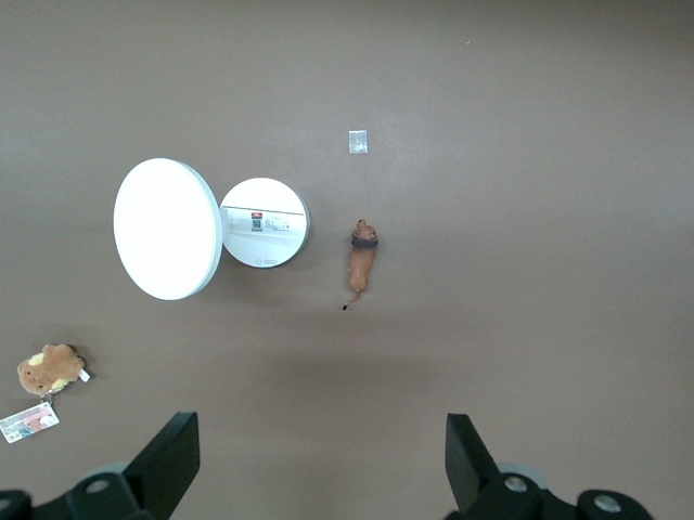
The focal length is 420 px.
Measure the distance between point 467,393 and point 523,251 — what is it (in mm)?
217

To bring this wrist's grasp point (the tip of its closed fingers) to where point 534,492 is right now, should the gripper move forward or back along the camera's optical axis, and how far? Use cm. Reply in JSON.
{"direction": "back", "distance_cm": 6.3}

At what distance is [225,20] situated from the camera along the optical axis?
553mm

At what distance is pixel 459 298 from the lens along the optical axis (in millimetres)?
589

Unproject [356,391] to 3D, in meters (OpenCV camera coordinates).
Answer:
(0.008, 0.184, 0.607)

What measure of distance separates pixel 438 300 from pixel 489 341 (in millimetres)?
95

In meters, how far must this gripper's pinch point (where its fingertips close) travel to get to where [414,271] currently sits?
0.44

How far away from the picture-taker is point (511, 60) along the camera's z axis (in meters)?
0.55

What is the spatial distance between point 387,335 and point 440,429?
16.2 cm

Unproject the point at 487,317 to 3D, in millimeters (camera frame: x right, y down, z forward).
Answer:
(193, 75, 591)

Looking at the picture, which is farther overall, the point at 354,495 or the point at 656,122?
the point at 354,495

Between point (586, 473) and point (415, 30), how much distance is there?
2.210 feet

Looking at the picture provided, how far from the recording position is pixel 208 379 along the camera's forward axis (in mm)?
611

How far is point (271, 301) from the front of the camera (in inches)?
23.46

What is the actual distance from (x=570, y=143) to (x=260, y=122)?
16.51 inches

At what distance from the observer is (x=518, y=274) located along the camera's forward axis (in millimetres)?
583

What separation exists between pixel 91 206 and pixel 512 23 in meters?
0.62

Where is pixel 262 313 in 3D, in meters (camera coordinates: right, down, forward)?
(-0.124, 0.070, 0.598)

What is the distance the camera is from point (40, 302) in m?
0.60

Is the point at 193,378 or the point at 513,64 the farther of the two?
the point at 193,378

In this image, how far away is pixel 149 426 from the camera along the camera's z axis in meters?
0.62

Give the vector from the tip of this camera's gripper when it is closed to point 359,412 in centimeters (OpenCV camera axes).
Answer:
(2.4, 15.3, 44.7)

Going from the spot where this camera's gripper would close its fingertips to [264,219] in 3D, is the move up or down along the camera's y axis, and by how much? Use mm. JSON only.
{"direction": "up", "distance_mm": 122}

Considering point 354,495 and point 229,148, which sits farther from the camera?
point 354,495

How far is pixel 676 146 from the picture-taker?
22.01 inches
